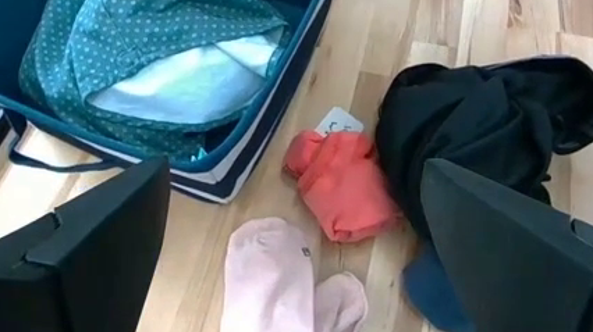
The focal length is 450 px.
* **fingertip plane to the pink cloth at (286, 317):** 15.0 centimetres
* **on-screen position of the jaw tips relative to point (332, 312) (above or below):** above
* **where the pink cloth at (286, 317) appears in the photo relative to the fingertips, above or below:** below
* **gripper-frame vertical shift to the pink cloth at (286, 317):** 19.1 centimetres down
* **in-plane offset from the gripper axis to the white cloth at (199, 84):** 5.8 centimetres left, 5.3 centimetres down
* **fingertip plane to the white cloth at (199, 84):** 26.3 centimetres
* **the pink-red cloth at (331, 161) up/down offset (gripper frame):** 10.8 centimetres down
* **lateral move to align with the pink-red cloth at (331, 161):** 4.9 centimetres right
